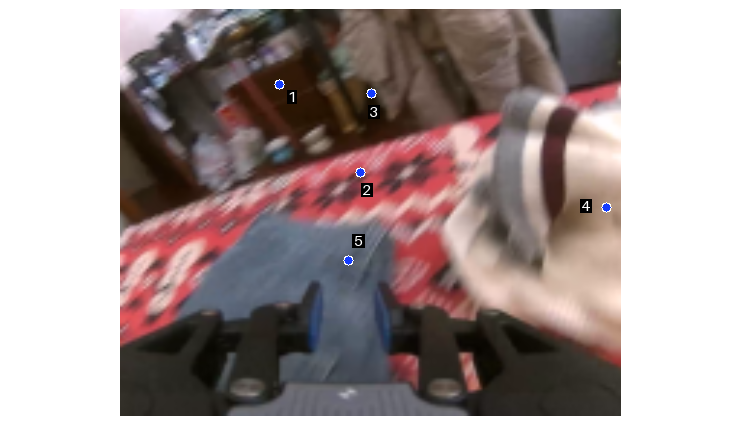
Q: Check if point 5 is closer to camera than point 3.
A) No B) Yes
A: B) Yes
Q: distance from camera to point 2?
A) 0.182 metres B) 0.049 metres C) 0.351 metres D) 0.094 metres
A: C) 0.351 metres
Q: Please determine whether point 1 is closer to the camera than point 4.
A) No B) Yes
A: A) No
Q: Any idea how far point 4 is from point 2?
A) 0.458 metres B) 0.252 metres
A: B) 0.252 metres
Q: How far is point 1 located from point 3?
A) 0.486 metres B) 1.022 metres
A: A) 0.486 metres
